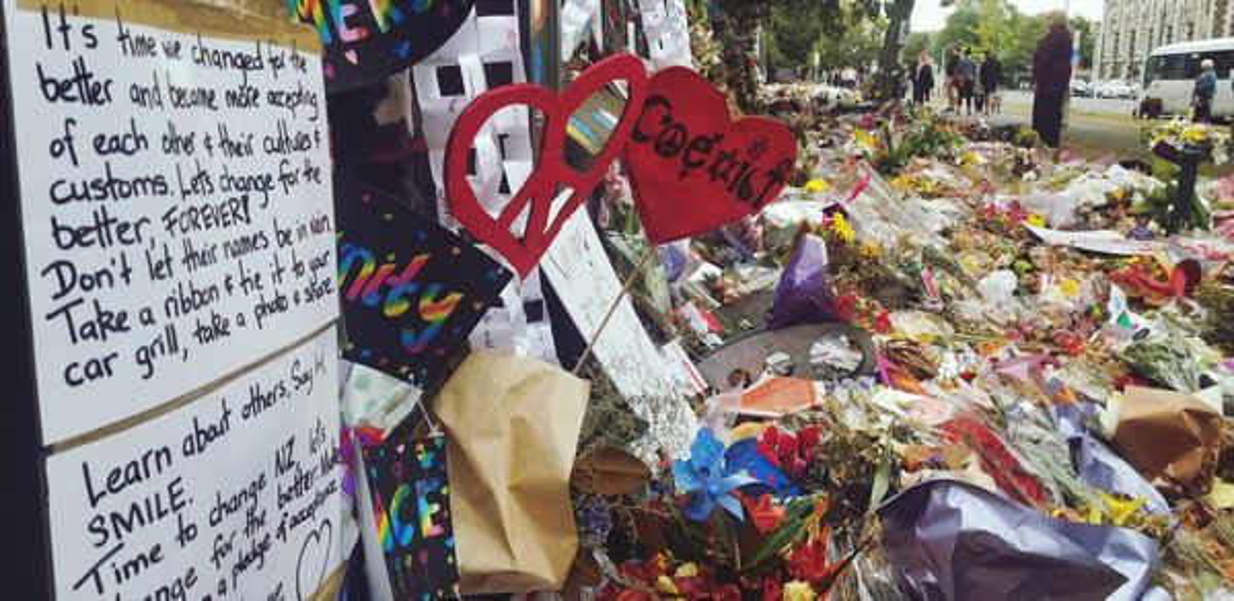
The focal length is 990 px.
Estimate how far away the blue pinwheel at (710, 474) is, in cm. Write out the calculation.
Edge pixels: (684, 458), (743, 519)
Actual size ≈ 17.4 cm
Size in pixels = √((743 - 684)² + (519 - 458)²) = 85 px
Depth = focal length · actual size / size in pixels = 990 · 17.4 / 85 = 202.7 cm
